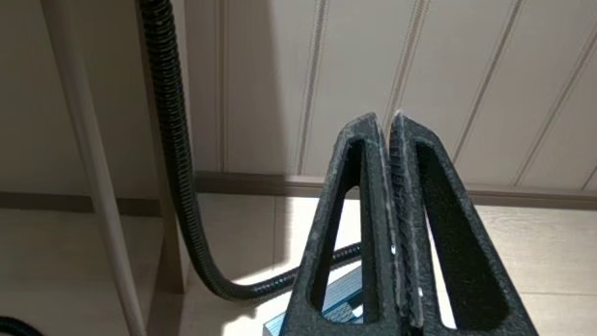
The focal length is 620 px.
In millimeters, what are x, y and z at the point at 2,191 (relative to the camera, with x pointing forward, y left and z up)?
(1002, 464, -36)

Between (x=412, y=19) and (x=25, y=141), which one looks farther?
(x=25, y=141)

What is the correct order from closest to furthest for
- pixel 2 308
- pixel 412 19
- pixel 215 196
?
1. pixel 412 19
2. pixel 2 308
3. pixel 215 196

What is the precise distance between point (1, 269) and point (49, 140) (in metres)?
0.20

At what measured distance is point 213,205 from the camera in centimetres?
101.6

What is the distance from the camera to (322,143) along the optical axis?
99.7cm

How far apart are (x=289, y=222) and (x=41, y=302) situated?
37.7cm

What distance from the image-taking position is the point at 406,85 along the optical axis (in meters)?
0.89

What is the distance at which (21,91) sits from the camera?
844mm

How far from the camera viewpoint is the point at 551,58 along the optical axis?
851 millimetres

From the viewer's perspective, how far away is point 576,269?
99.2 cm

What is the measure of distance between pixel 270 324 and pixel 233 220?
18.9 centimetres

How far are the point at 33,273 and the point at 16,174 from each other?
162mm

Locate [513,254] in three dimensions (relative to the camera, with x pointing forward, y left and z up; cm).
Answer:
(100.7, -35.5, -14.2)

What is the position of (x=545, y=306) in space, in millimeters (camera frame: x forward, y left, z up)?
(954, -387, -216)

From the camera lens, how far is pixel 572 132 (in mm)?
975

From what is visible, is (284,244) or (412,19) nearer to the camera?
(412,19)

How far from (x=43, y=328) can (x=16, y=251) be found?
135 millimetres

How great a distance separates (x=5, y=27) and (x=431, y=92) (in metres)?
0.58

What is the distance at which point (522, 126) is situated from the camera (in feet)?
3.17

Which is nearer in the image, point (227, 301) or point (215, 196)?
point (227, 301)

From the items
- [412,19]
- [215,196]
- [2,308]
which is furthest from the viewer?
[215,196]

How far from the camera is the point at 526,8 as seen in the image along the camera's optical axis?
783 mm
